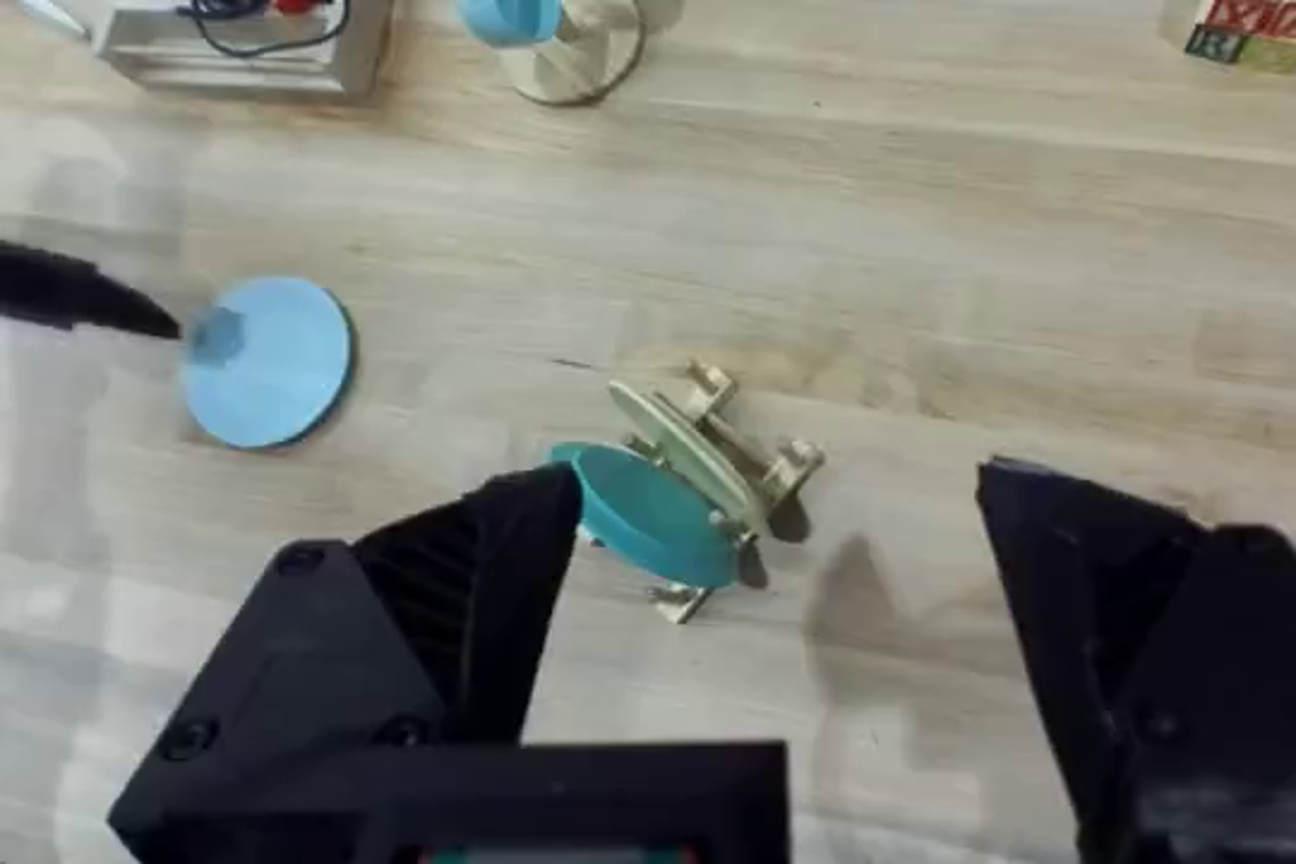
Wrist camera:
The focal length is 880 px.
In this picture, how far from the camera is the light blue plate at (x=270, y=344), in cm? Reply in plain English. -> The light blue plate at (x=270, y=344) has a depth from the camera of 57.5 centimetres.
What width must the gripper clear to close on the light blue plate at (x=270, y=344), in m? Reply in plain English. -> The real width of the light blue plate at (x=270, y=344) is roughly 0.117 metres.
